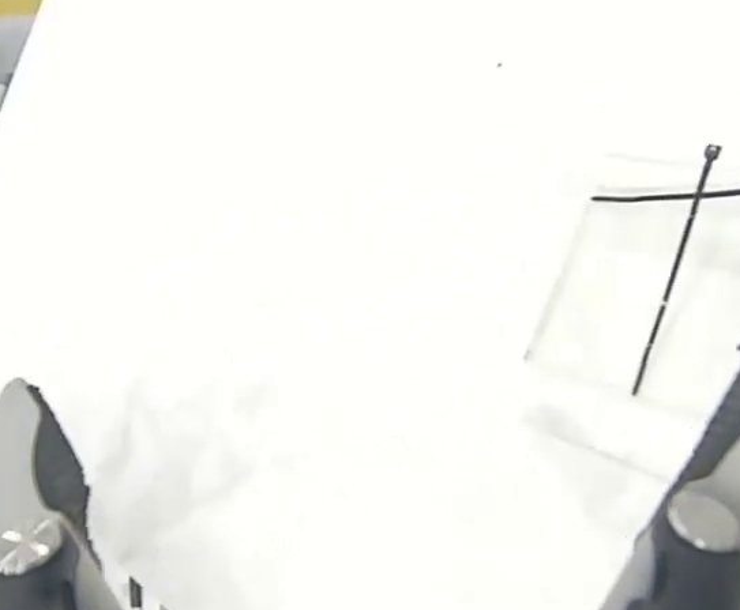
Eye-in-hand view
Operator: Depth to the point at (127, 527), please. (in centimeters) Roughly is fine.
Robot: ~40 cm
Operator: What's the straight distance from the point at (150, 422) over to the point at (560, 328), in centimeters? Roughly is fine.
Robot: ~28 cm
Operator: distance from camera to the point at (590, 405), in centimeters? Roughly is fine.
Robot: ~26 cm
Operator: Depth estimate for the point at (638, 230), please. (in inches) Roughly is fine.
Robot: ~11 in
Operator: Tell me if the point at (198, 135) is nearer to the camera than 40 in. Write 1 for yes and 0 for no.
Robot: 1
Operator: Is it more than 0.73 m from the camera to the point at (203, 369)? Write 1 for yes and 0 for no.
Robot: 0
